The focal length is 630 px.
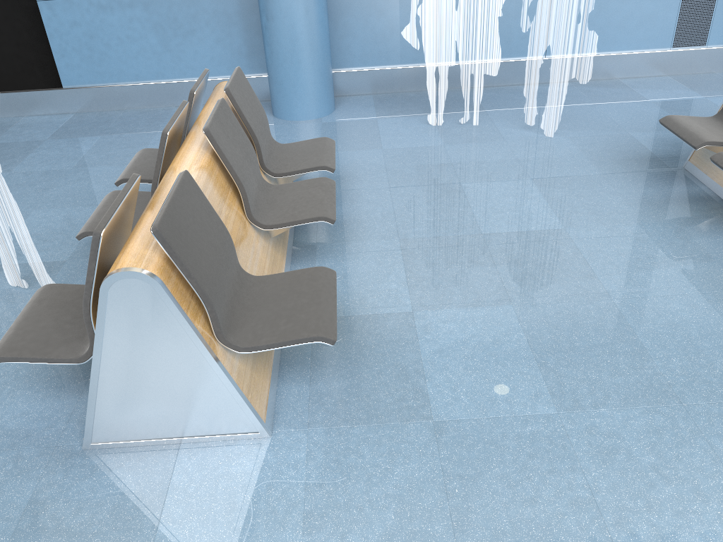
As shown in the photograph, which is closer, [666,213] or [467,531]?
[467,531]

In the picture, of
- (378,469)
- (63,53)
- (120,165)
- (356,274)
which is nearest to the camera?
(378,469)

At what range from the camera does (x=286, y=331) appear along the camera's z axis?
2.34 metres

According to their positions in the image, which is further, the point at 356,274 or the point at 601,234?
the point at 601,234

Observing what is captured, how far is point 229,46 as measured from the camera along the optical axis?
5.97 meters

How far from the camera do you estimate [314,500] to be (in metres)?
2.17

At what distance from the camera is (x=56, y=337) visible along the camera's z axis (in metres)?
2.39

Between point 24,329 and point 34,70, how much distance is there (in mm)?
4968

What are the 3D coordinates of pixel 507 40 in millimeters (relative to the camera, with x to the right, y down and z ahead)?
(1408, -2226, 6045)

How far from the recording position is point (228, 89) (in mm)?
3406

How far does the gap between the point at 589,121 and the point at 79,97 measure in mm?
4784

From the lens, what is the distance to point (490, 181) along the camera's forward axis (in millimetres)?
4342

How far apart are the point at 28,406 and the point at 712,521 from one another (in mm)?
2626

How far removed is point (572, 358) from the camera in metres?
2.73

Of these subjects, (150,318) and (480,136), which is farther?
(480,136)

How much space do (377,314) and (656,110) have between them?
374cm

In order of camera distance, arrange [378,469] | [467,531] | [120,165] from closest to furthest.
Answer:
[467,531] < [378,469] < [120,165]

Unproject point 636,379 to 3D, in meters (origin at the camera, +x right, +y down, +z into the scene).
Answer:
(1.14, 0.45, 2.60)

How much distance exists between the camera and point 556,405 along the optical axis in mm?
2494

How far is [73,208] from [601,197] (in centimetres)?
355

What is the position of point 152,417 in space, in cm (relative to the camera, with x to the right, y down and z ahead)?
(-79, 55, 235)

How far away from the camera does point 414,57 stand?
6.10 meters

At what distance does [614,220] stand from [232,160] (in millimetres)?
2285
